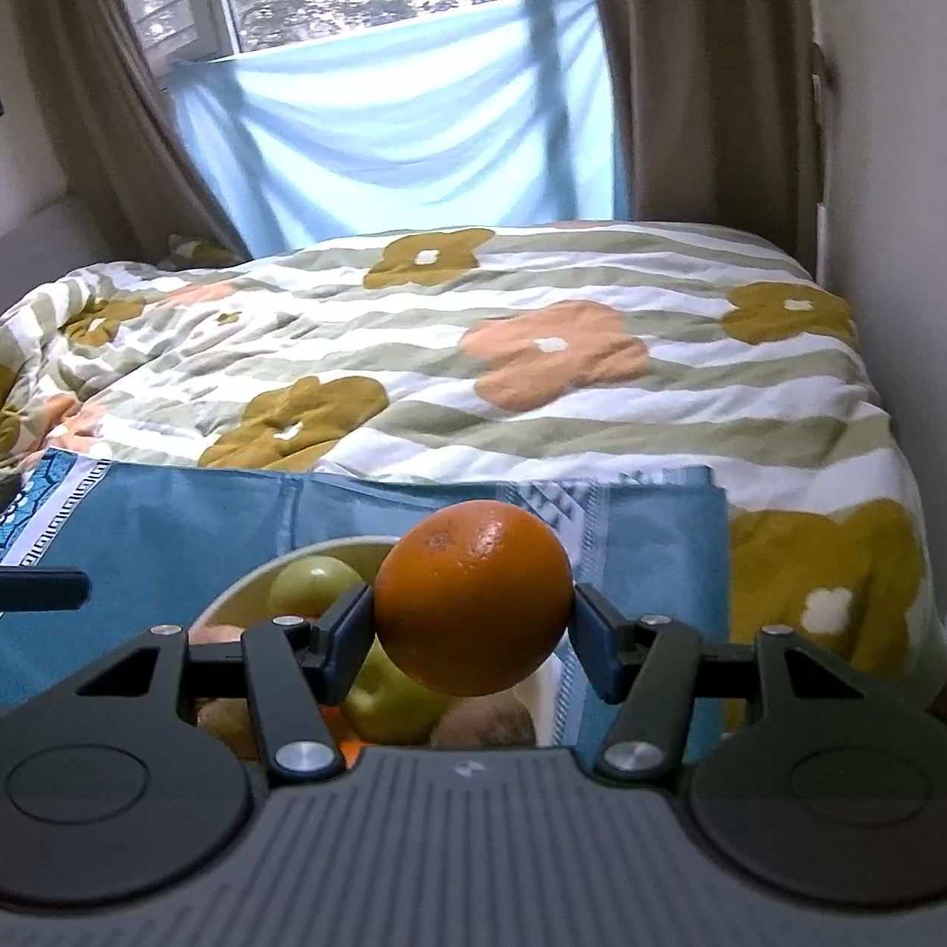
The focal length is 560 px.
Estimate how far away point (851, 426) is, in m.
0.560
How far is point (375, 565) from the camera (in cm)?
30.4
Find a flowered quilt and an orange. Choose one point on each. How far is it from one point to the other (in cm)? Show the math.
Flowered quilt: at (562, 351), depth ≈ 81.2 cm
Orange: at (474, 595), depth ≈ 12.2 cm
Gap across the image ≈ 24.2 cm
Depth gap = 81.2 - 12.2 = 69.0 cm
Total distance = sqrt(gap across the image^2 + depth gap^2) = sqrt(24.2^2 + 69.0^2) = 73.1 cm
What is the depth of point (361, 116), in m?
1.345
